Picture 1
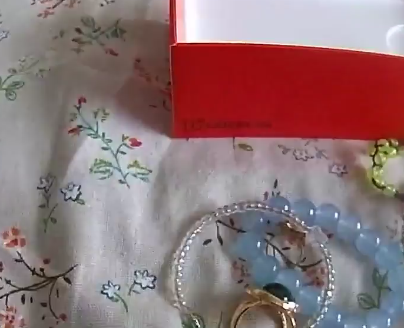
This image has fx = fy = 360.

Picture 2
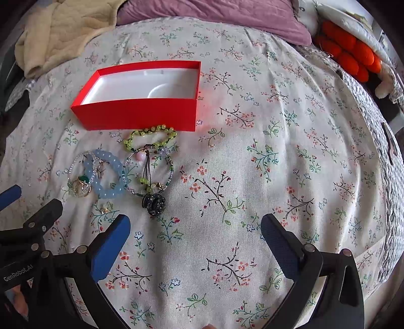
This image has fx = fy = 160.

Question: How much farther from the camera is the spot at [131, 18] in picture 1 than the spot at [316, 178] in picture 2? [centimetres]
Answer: 8.8 centimetres.

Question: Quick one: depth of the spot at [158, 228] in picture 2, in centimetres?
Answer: 15.3 centimetres.

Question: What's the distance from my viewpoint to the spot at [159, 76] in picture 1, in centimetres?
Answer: 23.4 centimetres.

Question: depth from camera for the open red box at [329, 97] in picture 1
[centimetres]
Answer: 18.9 centimetres.

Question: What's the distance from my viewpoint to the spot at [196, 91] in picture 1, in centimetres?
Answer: 18.6 centimetres.

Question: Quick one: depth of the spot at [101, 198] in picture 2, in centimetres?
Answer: 16.3 centimetres.

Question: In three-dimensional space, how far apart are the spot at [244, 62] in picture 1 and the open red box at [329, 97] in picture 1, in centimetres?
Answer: 4.4 centimetres.

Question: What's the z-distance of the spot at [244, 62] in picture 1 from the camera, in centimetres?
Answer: 17.3 centimetres.

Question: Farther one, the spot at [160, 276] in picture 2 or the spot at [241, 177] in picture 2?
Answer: The spot at [241, 177] in picture 2.

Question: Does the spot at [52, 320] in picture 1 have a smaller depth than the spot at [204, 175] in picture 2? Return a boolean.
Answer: True

